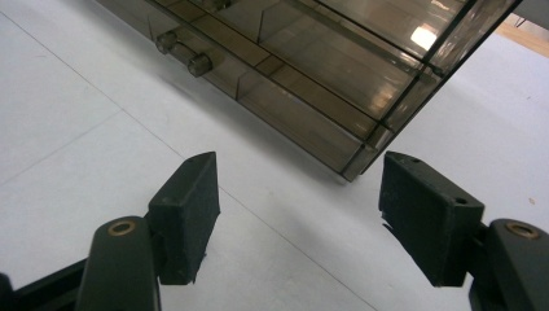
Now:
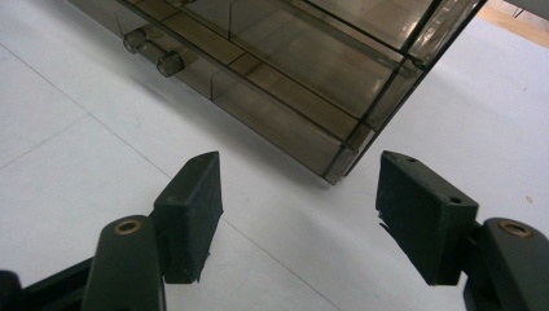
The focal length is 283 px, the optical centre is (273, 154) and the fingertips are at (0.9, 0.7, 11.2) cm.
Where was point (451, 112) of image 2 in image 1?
[459, 117]
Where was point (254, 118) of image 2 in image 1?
[276, 117]
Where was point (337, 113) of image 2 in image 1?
[357, 114]
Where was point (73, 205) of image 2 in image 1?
[111, 193]
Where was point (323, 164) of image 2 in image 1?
[342, 162]
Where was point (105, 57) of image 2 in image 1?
[135, 57]
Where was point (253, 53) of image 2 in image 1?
[277, 56]
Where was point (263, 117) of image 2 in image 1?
[285, 116]
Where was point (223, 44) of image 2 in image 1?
[250, 48]
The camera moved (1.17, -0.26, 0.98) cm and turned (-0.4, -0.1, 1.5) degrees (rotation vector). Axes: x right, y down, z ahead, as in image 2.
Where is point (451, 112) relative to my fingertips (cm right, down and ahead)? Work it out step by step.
Match in image 1: (459, 117)
Lens distortion: small
Without the rotation = (459, 117) rotated by (0.4, 0.1, -1.5) degrees = (459, 110)
Shift in x = 459 - 451 = 8 px, too small to triangulate
Estimated depth ≈ 19.1 cm
Right of the camera = (x - centre x) × depth / focal length = (451 - 273) × 19.1 / 283 = 12.0 cm
Down from the camera = (y - centre y) × depth / focal length = (112 - 154) × 19.1 / 283 = -2.8 cm
From the fingertips = (right, down, depth) - fingertips = (12.0, -2.8, 19.1) - (0.9, 0.7, 11.2) = (11.1, -3.5, 7.9) cm
Would closing now pinch that exact spot? no
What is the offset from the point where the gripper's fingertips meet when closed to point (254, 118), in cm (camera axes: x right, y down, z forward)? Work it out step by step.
Match in image 1: (276, 117)
Lens distortion: small
Without the rotation = (276, 117) rotated by (0.4, 0.1, -1.5) degrees = (276, 115)
Shift in x = 276 - 254 = 22 px
Pixels from centre = 276 - 273 = 3 px
Depth = (focal length × move right - pixels from centre × move ahead) / shift = (283 × 1.17 - 3 × 0.98) / 22 = (331.11 - 2.94) / 22 = 328.17 / 22 = 14.9 cm
Right of the camera = (x - centre x) × depth / focal length = (254 - 273) × 14.9 / 283 = -1.0 cm
Down from the camera = (y - centre y) × depth / focal length = (118 - 154) × 14.9 / 283 = -1.9 cm
From the fingertips = (right, down, depth) - fingertips = (-1.0, -1.9, 14.9) - (0.9, 0.7, 11.2) = (-1.9, -2.6, 3.7) cm
Would closing now pinch that exact spot? no
